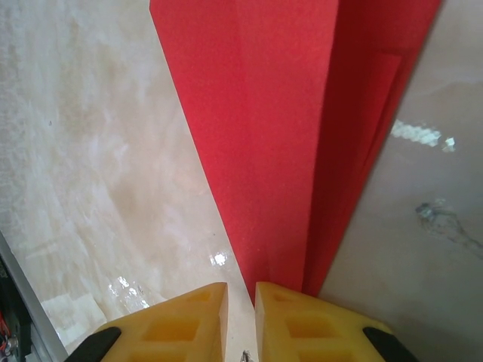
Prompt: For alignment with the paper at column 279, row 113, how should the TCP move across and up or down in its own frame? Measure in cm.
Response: Shift 1.0 cm to the right and 5.5 cm up.

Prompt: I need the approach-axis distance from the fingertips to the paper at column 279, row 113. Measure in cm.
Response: 1.2 cm more.

